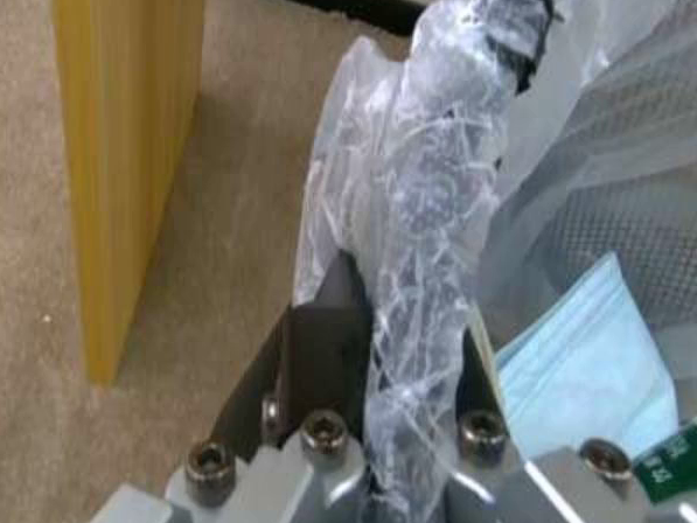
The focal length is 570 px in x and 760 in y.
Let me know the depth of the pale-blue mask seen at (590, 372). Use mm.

210 millimeters.

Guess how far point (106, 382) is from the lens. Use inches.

Roughly 20.1 inches.

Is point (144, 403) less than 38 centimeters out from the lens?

nope

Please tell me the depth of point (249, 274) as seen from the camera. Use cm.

Approximately 62.8 centimeters.

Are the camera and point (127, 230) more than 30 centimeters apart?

yep

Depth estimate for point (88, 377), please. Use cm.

Close to 50.7 centimeters.

